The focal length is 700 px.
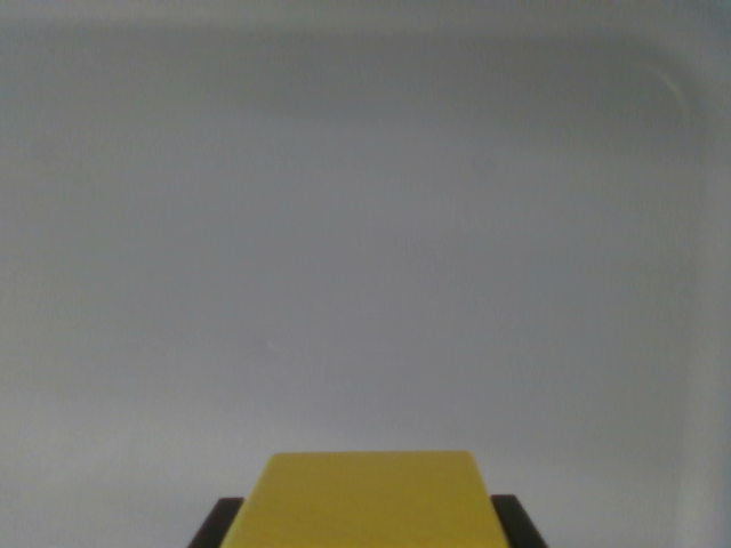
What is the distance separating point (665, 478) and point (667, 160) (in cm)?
18.0

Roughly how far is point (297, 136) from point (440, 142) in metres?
0.079

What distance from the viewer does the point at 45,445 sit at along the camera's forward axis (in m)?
0.406

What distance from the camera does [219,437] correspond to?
1.325 feet

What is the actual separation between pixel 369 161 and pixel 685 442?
239 mm

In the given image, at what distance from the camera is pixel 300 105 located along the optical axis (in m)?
0.385

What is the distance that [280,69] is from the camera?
38.3 cm

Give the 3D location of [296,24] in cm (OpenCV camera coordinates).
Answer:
(-4.0, -13.9, 38.0)

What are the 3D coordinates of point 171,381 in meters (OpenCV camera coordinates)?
(-0.114, 0.057, 0.401)

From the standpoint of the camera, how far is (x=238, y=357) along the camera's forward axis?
1.310 ft

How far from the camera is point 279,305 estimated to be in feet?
1.299

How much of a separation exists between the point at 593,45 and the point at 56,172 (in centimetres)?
30.2

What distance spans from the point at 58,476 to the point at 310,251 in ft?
0.643

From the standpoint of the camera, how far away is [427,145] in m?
0.386

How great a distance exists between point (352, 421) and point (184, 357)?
10.3 centimetres

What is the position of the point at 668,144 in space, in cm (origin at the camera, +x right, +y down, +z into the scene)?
(16.3, -7.5, 38.4)

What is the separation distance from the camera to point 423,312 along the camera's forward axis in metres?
0.395

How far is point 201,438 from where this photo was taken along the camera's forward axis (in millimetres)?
404
